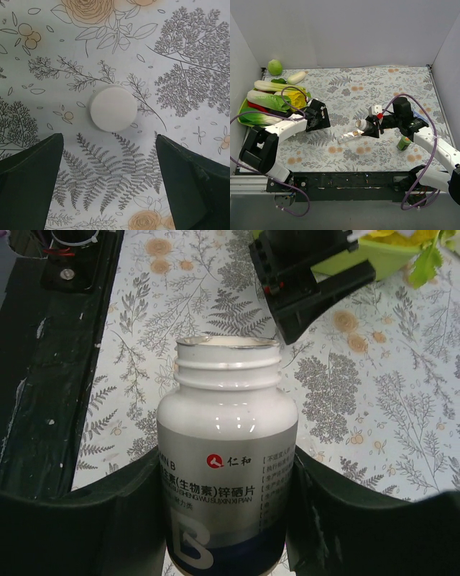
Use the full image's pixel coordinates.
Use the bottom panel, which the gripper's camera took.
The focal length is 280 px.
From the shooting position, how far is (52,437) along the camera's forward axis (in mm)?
310

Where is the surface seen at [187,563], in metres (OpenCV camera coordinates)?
(-0.015, 0.057, 0.101)

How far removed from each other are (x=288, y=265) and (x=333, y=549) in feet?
0.85

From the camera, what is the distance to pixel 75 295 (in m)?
0.38

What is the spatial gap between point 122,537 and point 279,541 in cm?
6.1

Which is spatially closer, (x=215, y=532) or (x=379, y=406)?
(x=215, y=532)

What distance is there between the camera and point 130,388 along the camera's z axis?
1.111 ft

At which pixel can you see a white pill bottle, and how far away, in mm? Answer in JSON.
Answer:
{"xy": [225, 439], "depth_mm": 80}

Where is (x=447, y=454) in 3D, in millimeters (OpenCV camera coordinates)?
(270, 60, 346)

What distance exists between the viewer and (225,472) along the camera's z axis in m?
0.08

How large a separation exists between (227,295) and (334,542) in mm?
392

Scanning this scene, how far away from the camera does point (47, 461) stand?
0.30 meters

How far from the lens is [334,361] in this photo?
382mm

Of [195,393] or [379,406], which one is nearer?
[195,393]

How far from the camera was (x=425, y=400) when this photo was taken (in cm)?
37.3

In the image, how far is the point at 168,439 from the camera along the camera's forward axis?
89 millimetres

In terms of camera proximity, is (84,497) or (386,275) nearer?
(84,497)

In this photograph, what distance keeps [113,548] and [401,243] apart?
0.47 meters
